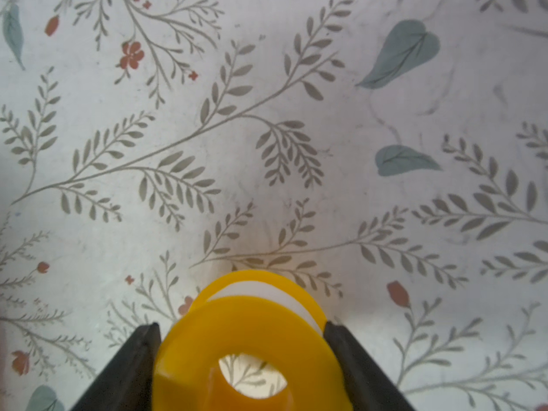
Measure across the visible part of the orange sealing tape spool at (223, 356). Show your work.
Physical span: about 4.9 cm
Edges: (157, 356), (335, 356)
Span in pixels = 335 - 157 = 178 px
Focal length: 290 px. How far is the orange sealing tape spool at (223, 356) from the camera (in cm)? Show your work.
Distance = focal length * physical span / span in pixels = 290 * 4.9 / 178 = 8.0 cm
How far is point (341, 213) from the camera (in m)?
0.119
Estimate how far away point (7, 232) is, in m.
0.151
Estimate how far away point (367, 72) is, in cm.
11.9
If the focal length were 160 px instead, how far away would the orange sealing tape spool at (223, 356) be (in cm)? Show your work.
Distance = focal length * physical span / span in pixels = 160 * 4.9 / 178 = 4.4 cm
